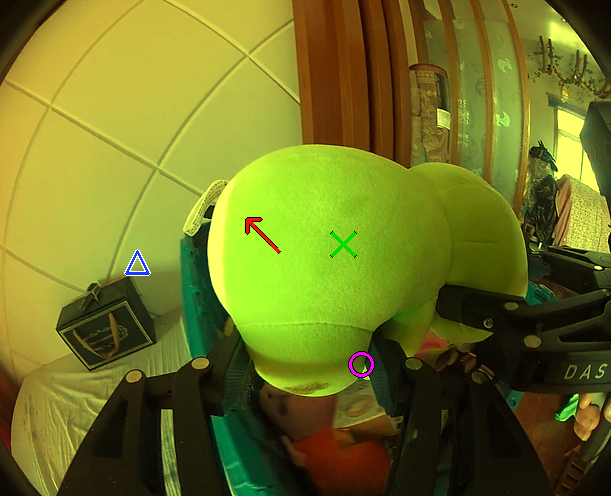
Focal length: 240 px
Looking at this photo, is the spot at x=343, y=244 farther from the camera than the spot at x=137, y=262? nope
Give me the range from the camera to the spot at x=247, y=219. 0.083 meters
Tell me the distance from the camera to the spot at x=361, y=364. 0.098 meters
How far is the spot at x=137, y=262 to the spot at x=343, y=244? 0.666 meters
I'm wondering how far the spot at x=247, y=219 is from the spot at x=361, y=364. 0.081 meters
